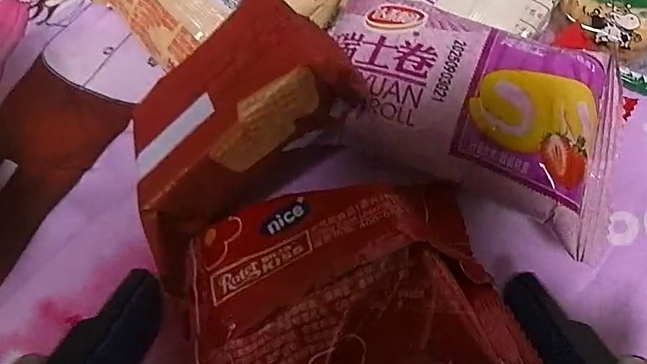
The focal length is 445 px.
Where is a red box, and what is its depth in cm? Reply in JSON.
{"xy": [234, 114], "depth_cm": 10.4}
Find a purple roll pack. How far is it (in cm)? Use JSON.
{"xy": [479, 108], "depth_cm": 10.8}
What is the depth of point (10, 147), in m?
0.160
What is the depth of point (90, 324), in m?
0.081
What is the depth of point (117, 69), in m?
0.173
